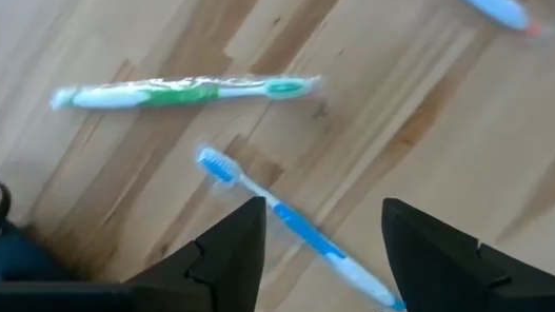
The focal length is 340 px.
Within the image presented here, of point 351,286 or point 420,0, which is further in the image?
point 351,286

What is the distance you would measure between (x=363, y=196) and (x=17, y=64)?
271mm

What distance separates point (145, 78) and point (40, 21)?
0.088 m

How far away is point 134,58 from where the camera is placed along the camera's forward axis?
0.811 ft

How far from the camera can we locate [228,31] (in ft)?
0.781

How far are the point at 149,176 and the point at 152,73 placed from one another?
0.075 meters

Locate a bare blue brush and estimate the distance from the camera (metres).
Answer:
(294, 226), 0.246 metres

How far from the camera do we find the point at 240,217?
0.088 meters

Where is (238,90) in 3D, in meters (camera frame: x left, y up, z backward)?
(0.027, 0.046, -0.241)

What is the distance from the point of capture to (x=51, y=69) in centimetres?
25.4

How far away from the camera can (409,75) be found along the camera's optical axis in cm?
22.8

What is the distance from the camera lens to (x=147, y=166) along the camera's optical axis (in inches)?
10.03

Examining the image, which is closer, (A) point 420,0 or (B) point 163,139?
(A) point 420,0

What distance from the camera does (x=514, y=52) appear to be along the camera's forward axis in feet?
0.716

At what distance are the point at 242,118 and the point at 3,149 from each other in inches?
7.30

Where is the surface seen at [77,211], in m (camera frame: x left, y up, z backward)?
(0.152, -0.042, -0.264)

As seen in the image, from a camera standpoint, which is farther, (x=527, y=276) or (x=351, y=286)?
(x=351, y=286)

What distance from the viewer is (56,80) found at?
0.255 m
